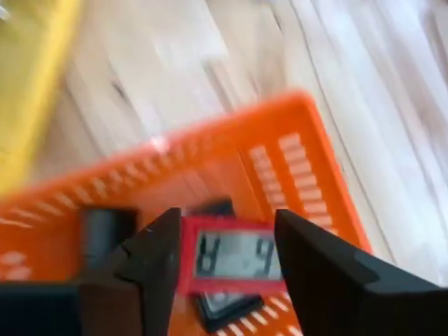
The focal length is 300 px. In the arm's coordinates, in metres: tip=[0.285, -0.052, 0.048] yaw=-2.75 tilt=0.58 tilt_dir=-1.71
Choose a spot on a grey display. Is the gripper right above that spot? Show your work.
Grey display: pixel (238, 254)
Spot straight below the gripper: (201, 219)
Gap right in the image ≈ 0.019 m
Gap up in the image ≈ -0.017 m
Image right, in the arm's axes = (cos(yaw), sin(yaw)) = (cos(-2.75), sin(-2.75)) = (-0.924, -0.382)
Image up, in the arm's axes = (-sin(yaw), cos(yaw)) = (0.382, -0.924)
Move = gap right × image right + gap up × image up = 0.019 × (-0.924, -0.382) + (-0.017) × (0.382, -0.924) = (-0.024, 0.008) m
Target = tip + move = (0.285, -0.052) + (-0.024, 0.008) = (0.261, -0.044) m
Distance to move = √((-0.024)² + 0.008²) = 0.025 m
Lined up (within 0.02 m)? 0.025 ≥ 0.02, so no
